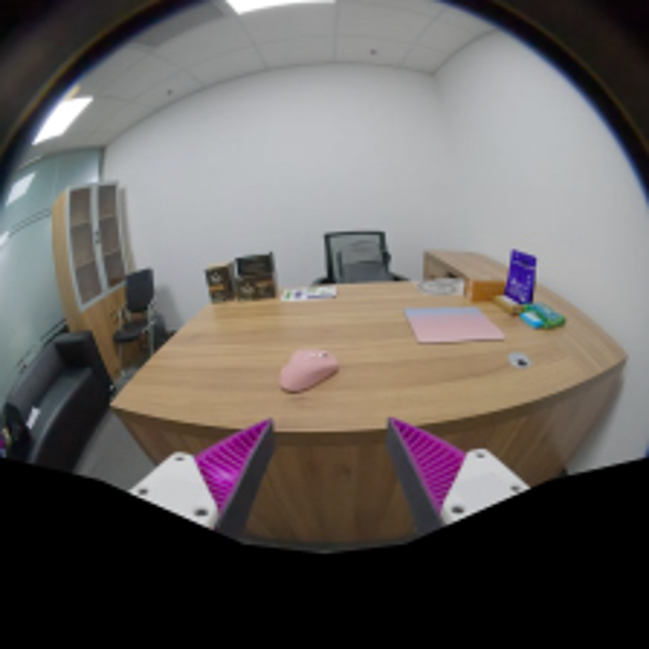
Where in the image do you see a black office chair, and how far from the camera (in cm)?
=> [357, 256], 157.3 centimetres
Is the separation between the spot at [407, 378] and the camera under 30 centimetres?
=> No.
Give a pixel on the wooden desk, and its distance along the optical axis in cm.
=> [204, 372], 52.2 centimetres
Tell me the distance from the viewpoint to the spot at [128, 346]. Give it in cm.
=> 202.0
Give the pixel coordinates of a pink mouse mat.
=> [456, 328]
